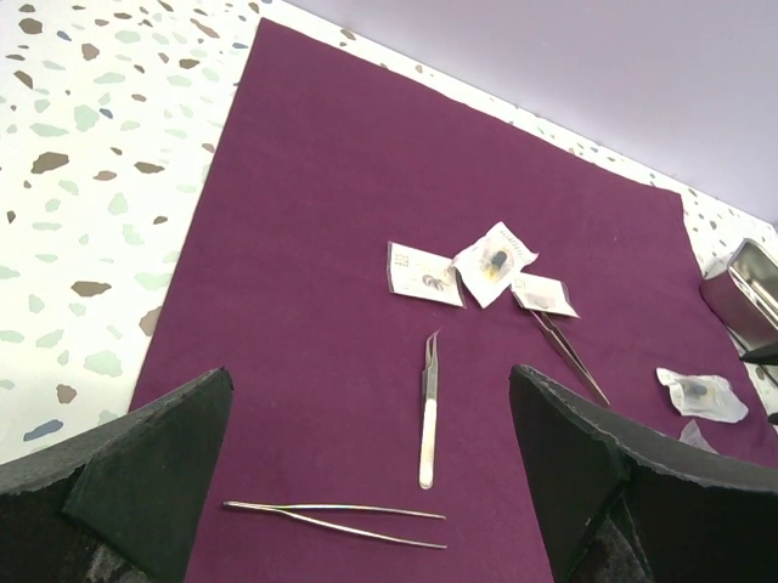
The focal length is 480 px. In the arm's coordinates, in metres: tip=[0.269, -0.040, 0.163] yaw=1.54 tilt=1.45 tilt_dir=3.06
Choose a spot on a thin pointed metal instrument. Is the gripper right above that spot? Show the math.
Thin pointed metal instrument: at (280, 509)
Spot straight below the gripper: (266, 480)
Error right in the image ≈ 0.009 m
Error up in the image ≈ -0.015 m
Image right, in the arm's axes = (cos(yaw), sin(yaw)) = (cos(1.54), sin(1.54)) = (0.031, 1.000)
Image up, in the arm's axes = (-sin(yaw), cos(yaw)) = (-1.000, 0.031)
Move = error right × image right + error up × image up = 0.009 × (0.031, 1.000) + (-0.015) × (-1.000, 0.031) = (0.015, 0.009) m
Target = tip + move = (0.269, -0.040) + (0.015, 0.009) = (0.284, -0.031) m
Distance to move = √(0.015² + 0.009²) = 0.017 m
Lined up (within 0.02 m)? 0.017 < 0.02, so yes
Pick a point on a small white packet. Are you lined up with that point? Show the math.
Small white packet: at (488, 266)
Spot straight below the gripper: (266, 480)
Error right in the image ≈ 0.170 m
Error up in the image ≈ 0.202 m
Image right, in the arm's axes = (cos(yaw), sin(yaw)) = (cos(1.54), sin(1.54)) = (0.031, 1.000)
Image up, in the arm's axes = (-sin(yaw), cos(yaw)) = (-1.000, 0.031)
Move = error right × image right + error up × image up = 0.170 × (0.031, 1.000) + 0.202 × (-1.000, 0.031) = (-0.197, 0.176) m
Target = tip + move = (0.269, -0.040) + (-0.197, 0.176) = (0.072, 0.136) m
Distance to move = √((-0.197)² + 0.176²) = 0.264 m
Lined up (within 0.02 m)? 0.264 ≥ 0.02, so no
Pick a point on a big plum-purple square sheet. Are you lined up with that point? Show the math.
Big plum-purple square sheet: at (344, 158)
Spot straight below the gripper: (266, 480)
Error right in the image ≈ 0.028 m
Error up in the image ≈ 0.284 m
Image right, in the arm's axes = (cos(yaw), sin(yaw)) = (cos(1.54), sin(1.54)) = (0.031, 1.000)
Image up, in the arm's axes = (-sin(yaw), cos(yaw)) = (-1.000, 0.031)
Move = error right × image right + error up × image up = 0.028 × (0.031, 1.000) + 0.284 × (-1.000, 0.031) = (-0.283, 0.037) m
Target = tip + move = (0.269, -0.040) + (-0.283, 0.037) = (-0.014, -0.003) m
Distance to move = √((-0.283)² + 0.037²) = 0.285 m
Lined up (within 0.02 m)? 0.285 ≥ 0.02, so no
